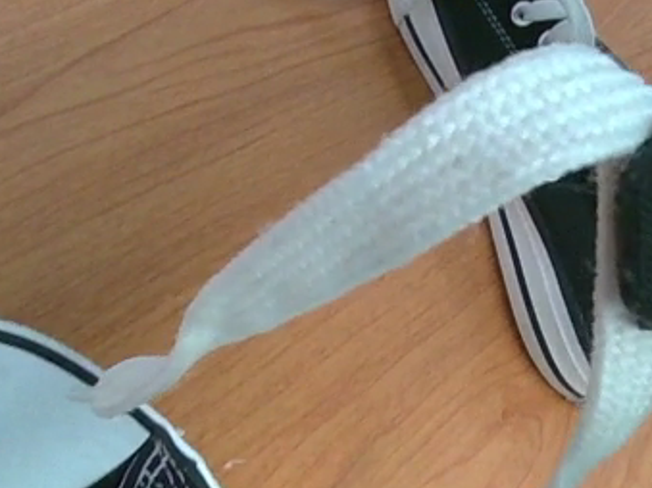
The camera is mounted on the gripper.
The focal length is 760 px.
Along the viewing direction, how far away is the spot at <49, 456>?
16 centimeters or so.
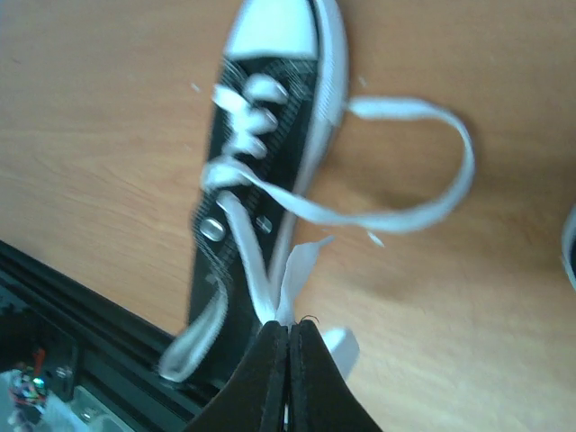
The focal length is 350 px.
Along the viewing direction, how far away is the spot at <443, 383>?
18 centimeters or so.
